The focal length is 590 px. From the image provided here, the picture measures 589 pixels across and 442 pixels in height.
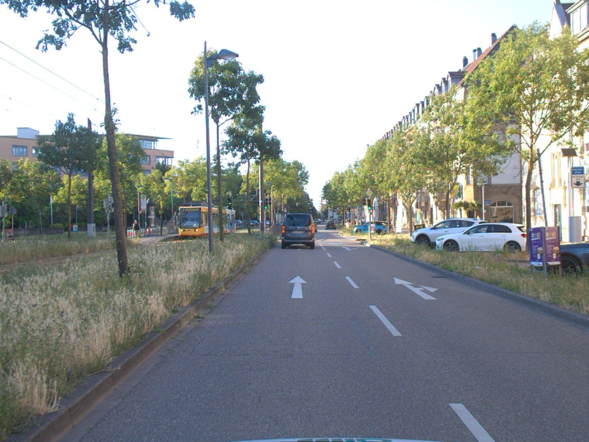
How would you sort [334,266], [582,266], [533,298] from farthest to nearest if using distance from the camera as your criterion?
1. [334,266]
2. [582,266]
3. [533,298]

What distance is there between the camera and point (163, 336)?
7.38 metres

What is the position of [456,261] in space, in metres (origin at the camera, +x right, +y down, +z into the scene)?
(5.01, 1.20, 18.28)

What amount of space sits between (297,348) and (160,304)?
2334mm

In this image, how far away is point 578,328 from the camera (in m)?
8.58

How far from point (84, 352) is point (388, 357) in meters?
3.21

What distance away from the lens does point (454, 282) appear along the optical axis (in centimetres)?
1529

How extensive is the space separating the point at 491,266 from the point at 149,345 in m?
11.6

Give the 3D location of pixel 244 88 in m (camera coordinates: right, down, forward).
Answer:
(-1.92, -4.83, 22.85)

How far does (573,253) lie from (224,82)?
13.7 metres

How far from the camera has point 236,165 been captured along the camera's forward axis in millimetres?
36898

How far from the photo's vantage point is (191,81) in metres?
22.8

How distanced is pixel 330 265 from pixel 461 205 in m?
46.1

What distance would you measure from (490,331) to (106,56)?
25.9 feet

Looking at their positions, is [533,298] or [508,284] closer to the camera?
[533,298]

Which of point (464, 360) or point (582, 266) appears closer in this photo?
point (464, 360)

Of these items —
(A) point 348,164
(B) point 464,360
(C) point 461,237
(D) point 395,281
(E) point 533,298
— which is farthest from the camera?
(A) point 348,164

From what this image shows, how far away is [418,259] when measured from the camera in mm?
22181

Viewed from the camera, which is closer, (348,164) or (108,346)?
(108,346)

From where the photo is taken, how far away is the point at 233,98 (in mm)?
22676

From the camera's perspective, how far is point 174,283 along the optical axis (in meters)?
9.74

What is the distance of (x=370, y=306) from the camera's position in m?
10.8

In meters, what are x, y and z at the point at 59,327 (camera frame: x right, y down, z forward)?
(-2.36, 1.02, 6.06)
